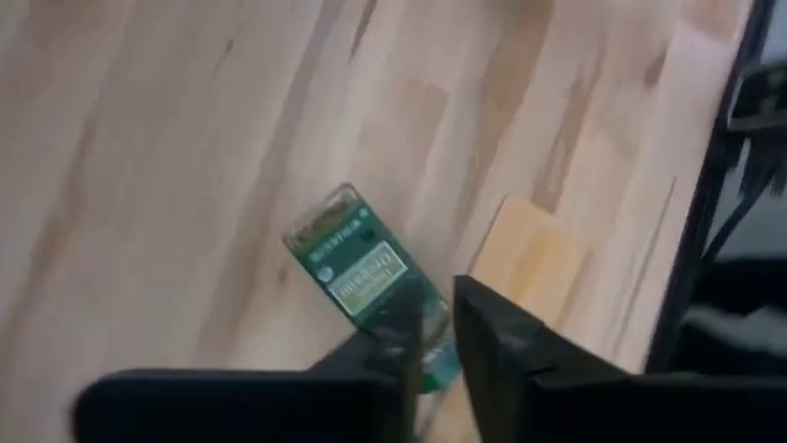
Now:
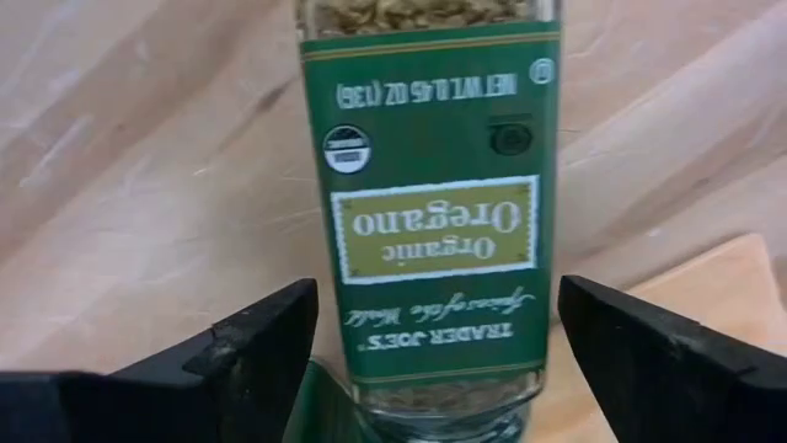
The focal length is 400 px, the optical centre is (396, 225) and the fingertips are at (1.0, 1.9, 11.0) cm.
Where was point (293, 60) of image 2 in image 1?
[282, 255]
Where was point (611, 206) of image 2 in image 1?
[443, 227]
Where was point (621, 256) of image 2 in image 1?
[463, 246]
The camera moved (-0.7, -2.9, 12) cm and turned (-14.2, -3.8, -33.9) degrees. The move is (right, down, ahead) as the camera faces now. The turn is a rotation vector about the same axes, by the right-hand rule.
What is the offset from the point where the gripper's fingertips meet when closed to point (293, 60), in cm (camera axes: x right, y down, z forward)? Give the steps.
In image 1: (282, 255)
Lens distortion: small
Corrected for the turn = (282, 255) rotated by (14.2, 3.8, 33.9) degrees = (337, 98)
Disparity in x = 337 − 293 = 44 px
Pixels from centre = 337 − 396 = -59 px
Depth = (focal length × move right − pixels from centre × move ahead) / disparity = (400 × (-0.7) − (-59) × 12) / 44 = (-280 − (-708)) / 44 = 428 / 44 = 9.7 cm
Right of the camera = (x − centre x) × depth / focal length = (293 − 396) × 9.7 / 400 = -2.5 cm
Down from the camera = (y − centre y) × depth / focal length = (60 − 225) × 9.7 / 400 = -4.0 cm
Offset = (right, down, depth) − fingertips = (-2.5, -4.0, 9.7) − (1.0, 1.9, 11.0) = (-3.5, -5.9, -1.3) cm
Would the fingertips close on that exact spot? no
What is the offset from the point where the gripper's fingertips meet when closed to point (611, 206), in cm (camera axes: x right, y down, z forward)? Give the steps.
In image 1: (443, 227)
Lens distortion: small
Corrected for the turn = (443, 227) rotated by (14.2, 3.8, 33.9) degrees = (490, 166)
Disparity in x = 490 − 611 = -121 px
Pixels from centre = 490 − 396 = 94 px
Depth = (focal length × move right − pixels from centre × move ahead) / disparity = (400 × (-0.7) − 94 × 12) / (-121) = (-280 − 1128) / (-121) = -1408 / (-121) = 11.6 cm
Right of the camera = (x − centre x) × depth / focal length = (611 − 396) × 11.6 / 400 = 6.2 cm
Down from the camera = (y − centre y) × depth / focal length = (206 − 225) × 11.6 / 400 = -0.6 cm
Offset = (right, down, depth) − fingertips = (6.2, -0.6, 11.6) − (1.0, 1.9, 11.0) = (5.2, -2.5, 0.6) cm
Would the fingertips close on that exact spot? no
